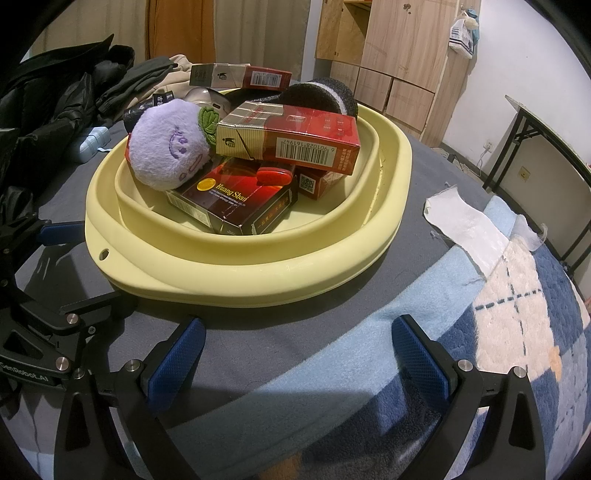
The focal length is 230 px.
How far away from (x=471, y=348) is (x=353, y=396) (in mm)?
82

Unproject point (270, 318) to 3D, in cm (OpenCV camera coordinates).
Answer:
(-1.3, 3.4, 11.5)

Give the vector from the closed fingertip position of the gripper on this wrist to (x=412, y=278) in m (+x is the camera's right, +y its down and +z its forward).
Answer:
(0.074, -0.021, 0.005)

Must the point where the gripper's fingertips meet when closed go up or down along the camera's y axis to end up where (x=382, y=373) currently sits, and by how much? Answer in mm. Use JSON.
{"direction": "down", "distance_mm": 23}

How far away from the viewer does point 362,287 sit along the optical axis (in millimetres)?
129

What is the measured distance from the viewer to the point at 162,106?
0.109 m

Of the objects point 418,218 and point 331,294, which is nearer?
point 331,294

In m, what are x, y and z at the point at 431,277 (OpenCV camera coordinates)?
(0.089, 0.015, 0.130)

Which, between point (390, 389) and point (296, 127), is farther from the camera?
point (296, 127)

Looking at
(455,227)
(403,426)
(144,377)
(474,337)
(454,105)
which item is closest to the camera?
(144,377)

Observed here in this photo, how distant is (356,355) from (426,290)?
0.204 feet

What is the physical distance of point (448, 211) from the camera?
0.572 ft

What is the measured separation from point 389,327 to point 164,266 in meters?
0.115

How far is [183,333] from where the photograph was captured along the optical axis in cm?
8.8

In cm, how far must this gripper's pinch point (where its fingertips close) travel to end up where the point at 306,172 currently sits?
9.2

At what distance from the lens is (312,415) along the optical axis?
84 millimetres

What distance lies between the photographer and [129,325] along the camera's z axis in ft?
0.331

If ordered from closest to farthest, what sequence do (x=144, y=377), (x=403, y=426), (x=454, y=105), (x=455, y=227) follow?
1. (x=144, y=377)
2. (x=403, y=426)
3. (x=455, y=227)
4. (x=454, y=105)

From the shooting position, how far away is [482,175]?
1354 millimetres

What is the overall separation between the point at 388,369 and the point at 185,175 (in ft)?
0.550

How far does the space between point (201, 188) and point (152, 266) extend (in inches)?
2.62

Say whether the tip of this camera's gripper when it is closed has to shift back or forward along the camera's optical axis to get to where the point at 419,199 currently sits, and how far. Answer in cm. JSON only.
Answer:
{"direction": "forward", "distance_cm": 5.6}

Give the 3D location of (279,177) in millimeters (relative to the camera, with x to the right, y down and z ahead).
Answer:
(-10, -46, 130)

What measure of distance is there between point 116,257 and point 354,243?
116mm

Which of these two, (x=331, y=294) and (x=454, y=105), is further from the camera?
(x=454, y=105)

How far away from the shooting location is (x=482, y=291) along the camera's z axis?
0.401ft

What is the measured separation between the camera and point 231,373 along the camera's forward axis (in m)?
0.096
